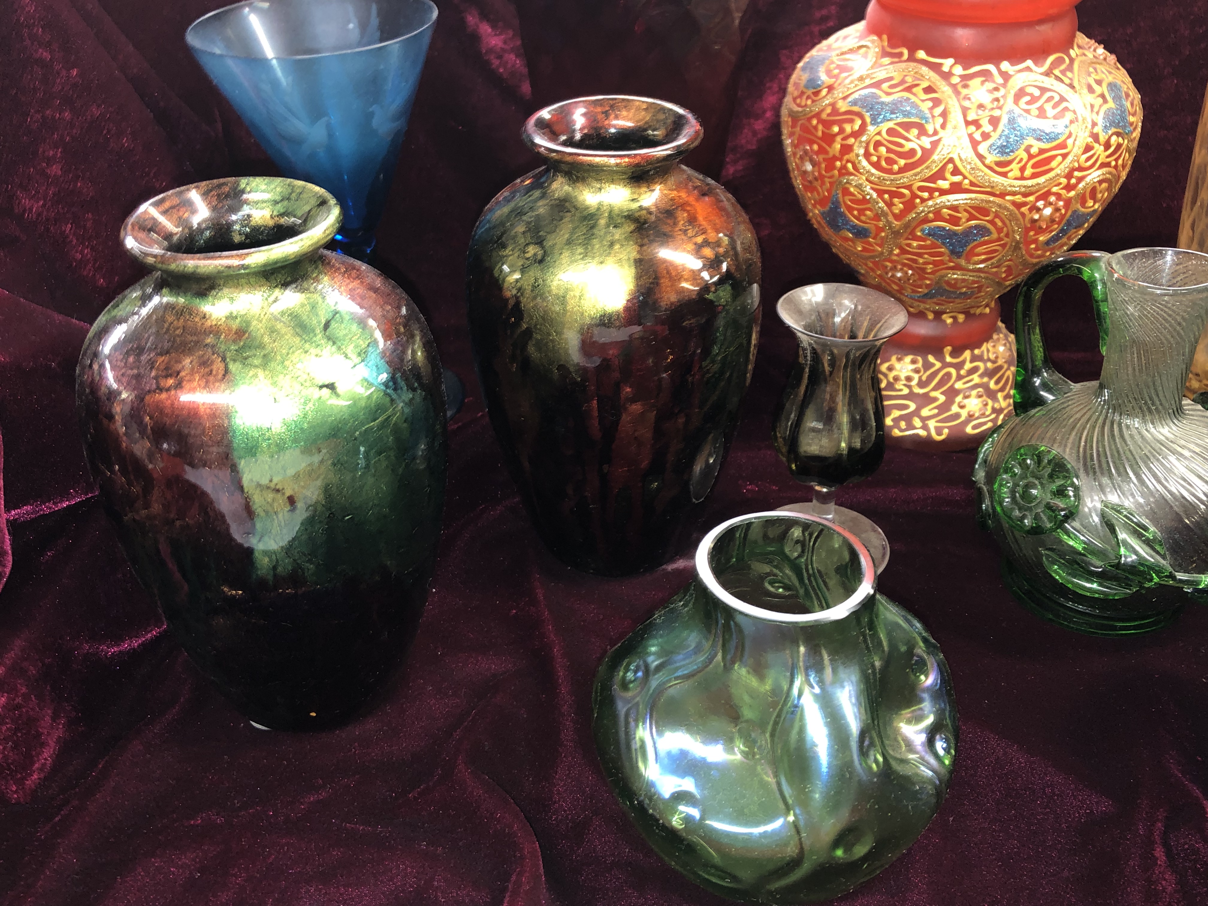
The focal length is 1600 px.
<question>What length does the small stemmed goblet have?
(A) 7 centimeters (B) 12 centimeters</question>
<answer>B</answer>
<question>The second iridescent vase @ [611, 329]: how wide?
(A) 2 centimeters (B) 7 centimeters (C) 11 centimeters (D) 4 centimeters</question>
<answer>C</answer>
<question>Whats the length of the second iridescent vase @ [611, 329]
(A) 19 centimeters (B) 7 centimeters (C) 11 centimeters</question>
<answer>A</answer>
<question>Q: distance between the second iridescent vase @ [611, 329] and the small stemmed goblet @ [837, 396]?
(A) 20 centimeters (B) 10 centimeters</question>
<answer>B</answer>
